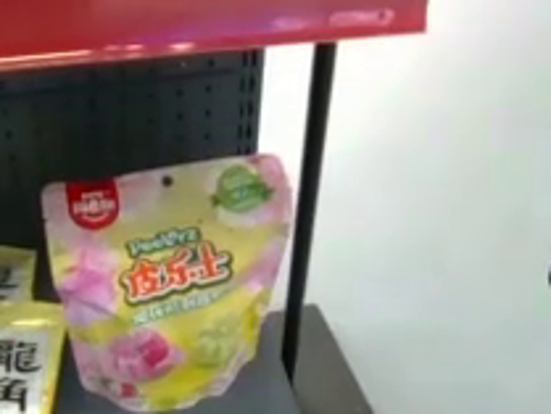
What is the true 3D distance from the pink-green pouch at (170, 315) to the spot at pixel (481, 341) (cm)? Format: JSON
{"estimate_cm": 97.6}
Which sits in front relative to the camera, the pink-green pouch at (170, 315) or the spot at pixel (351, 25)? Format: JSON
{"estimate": "spot at pixel (351, 25)"}
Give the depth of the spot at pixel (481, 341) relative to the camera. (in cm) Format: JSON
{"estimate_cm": 150.3}
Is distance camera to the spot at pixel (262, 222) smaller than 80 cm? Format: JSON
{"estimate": true}
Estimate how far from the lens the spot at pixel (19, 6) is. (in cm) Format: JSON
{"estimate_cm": 33.1}
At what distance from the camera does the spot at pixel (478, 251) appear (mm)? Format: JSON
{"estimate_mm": 1660}
